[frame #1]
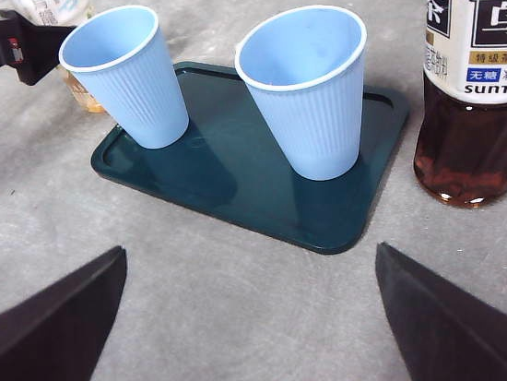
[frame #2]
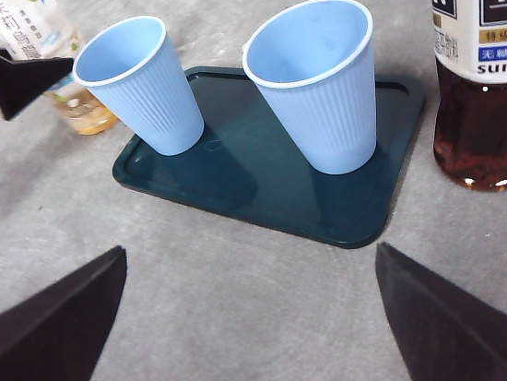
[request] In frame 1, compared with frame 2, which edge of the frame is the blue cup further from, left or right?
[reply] right
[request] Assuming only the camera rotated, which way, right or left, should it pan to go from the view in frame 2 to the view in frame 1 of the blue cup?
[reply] right
